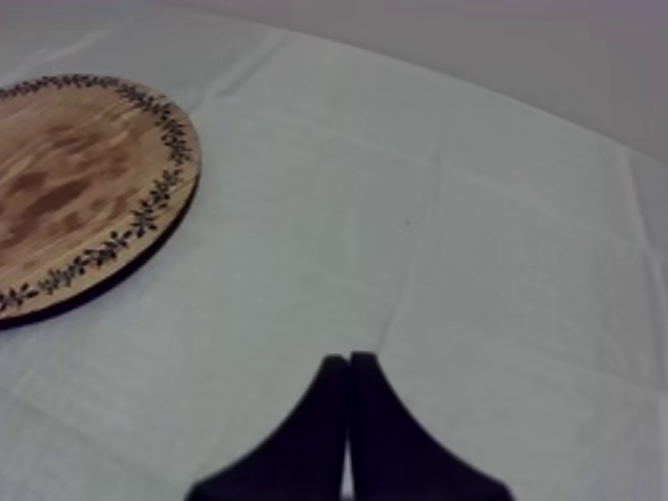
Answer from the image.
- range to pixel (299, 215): 38 cm
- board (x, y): (42, 187)
